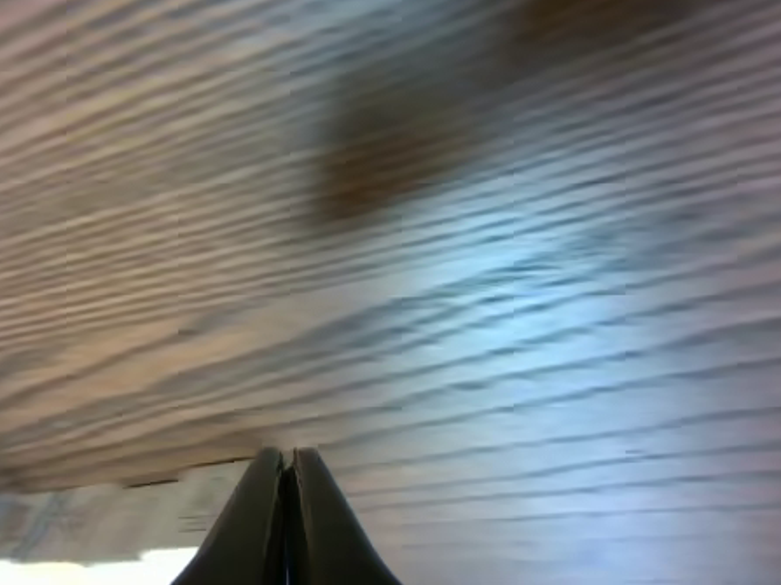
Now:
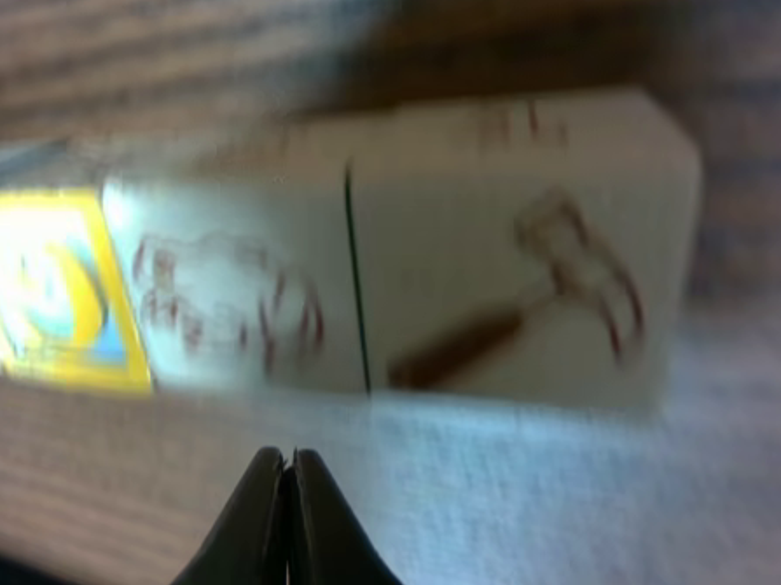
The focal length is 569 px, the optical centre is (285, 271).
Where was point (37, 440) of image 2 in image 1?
out of view
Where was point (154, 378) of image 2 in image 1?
out of view
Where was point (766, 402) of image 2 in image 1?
[400, 551]
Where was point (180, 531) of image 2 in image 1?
out of view
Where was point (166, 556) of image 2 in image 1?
out of view
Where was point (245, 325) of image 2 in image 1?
out of view
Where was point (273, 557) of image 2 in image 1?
on the gripper
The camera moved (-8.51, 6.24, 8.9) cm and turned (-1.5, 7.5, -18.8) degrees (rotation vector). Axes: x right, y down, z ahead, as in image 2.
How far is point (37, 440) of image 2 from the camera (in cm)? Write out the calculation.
In image 1: out of view, so can't triangulate
Estimated depth ≈ 15.2 cm
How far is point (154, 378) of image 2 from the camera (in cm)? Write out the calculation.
In image 1: out of view, so can't triangulate
Estimated depth ≈ 7.8 cm
